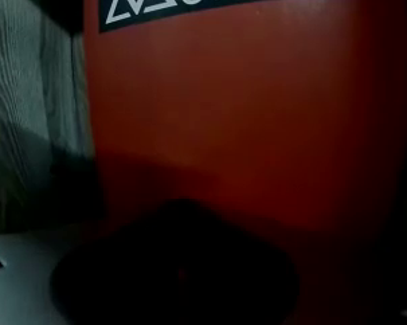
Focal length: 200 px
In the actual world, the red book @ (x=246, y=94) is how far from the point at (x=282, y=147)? About 2.6 cm.
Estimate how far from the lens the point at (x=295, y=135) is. The point at (x=295, y=135) sits about 8.0 cm away.
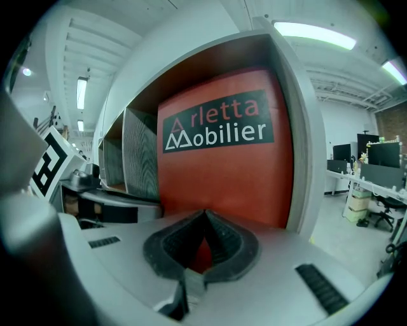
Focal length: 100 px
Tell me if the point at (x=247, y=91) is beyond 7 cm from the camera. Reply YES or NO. YES
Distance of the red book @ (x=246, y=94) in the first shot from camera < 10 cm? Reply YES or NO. YES
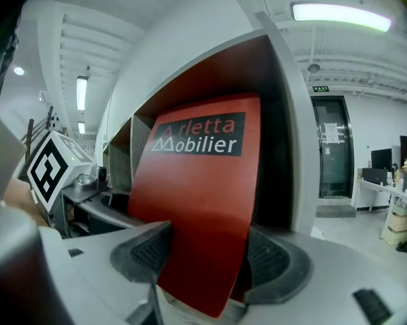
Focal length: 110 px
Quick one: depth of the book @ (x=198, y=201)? It's 10.0 cm away.
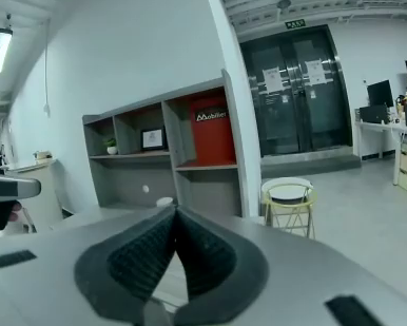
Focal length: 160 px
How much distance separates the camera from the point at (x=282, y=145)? Roughly 310.6 cm.
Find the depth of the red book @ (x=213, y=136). Roughly 64.3 cm from the viewpoint.
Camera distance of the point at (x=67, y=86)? That's 100.2 cm.
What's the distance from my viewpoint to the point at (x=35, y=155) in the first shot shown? It's about 14.1 cm away.
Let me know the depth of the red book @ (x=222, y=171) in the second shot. Estimated at 10.9 cm.
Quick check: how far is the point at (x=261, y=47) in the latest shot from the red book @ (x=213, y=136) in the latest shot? About 323.0 cm.
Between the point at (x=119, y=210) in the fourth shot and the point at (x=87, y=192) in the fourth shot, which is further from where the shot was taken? My answer is the point at (x=87, y=192) in the fourth shot.
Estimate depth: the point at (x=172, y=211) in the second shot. Around 13.5 cm.
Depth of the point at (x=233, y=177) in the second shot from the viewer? About 10.5 cm from the camera.
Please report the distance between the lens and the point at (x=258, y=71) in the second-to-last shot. The point at (x=258, y=71) in the second-to-last shot sits about 9.9 cm away.
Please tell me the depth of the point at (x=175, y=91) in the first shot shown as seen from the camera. About 9.1 cm.
